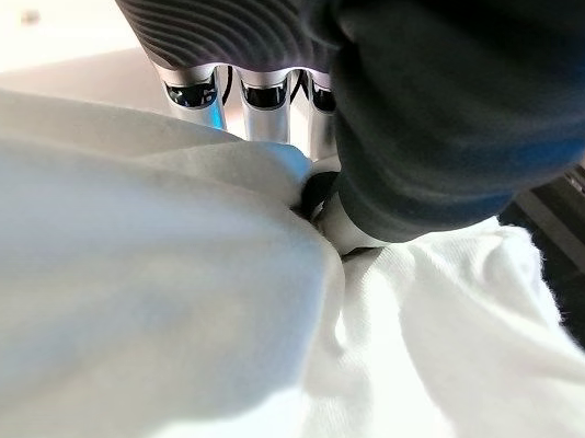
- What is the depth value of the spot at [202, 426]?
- 10.7 centimeters.
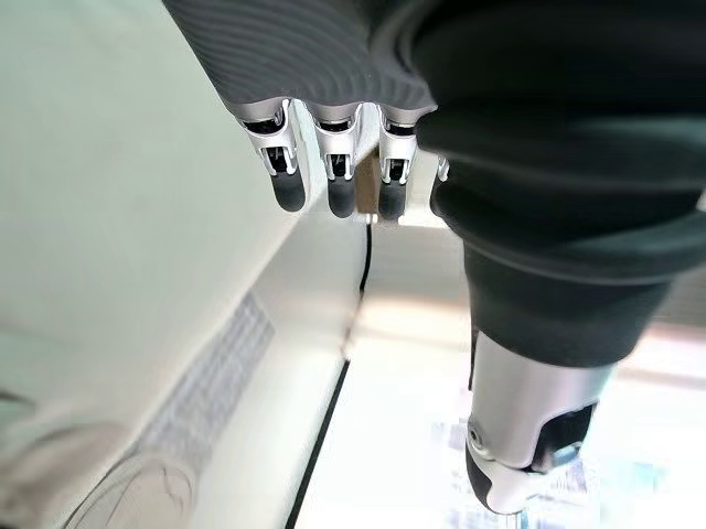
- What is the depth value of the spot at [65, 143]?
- 26.8 centimeters.
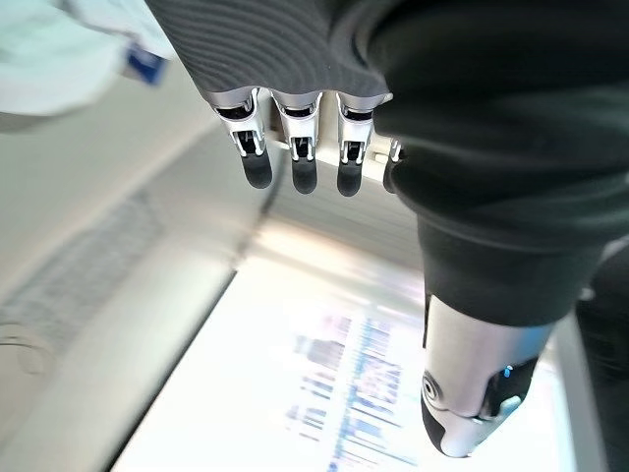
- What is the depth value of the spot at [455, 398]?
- 10.3 centimeters.
